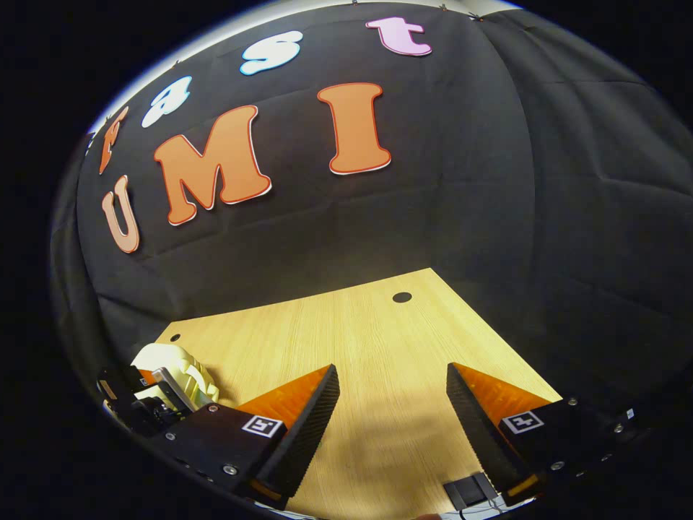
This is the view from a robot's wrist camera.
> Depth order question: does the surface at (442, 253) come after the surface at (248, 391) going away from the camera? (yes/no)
Yes
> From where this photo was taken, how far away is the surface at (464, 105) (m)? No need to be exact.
About 0.47m from the camera.
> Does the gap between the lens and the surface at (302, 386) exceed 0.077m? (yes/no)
Yes
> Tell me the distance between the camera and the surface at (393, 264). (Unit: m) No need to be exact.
Approximately 0.73m.
